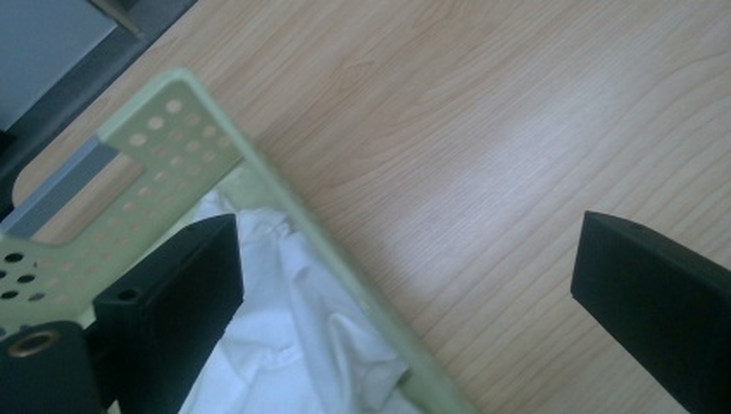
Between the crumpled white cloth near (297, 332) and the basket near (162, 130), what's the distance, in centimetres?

Somewhere around 14.8 centimeters.

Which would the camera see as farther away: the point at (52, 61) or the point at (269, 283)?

The point at (52, 61), by depth.

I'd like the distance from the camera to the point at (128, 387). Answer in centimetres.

I'd estimate 6.0 centimeters.

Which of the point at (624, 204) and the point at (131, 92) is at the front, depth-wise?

The point at (624, 204) is the nearer one.

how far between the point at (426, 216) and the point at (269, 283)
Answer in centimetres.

Estimated: 10.6 centimeters.

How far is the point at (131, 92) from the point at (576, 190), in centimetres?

Roughly 37.1 centimeters in a straight line.

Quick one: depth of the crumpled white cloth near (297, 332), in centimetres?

About 21.6 centimeters from the camera.

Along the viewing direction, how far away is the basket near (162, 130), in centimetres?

23.0 centimeters.

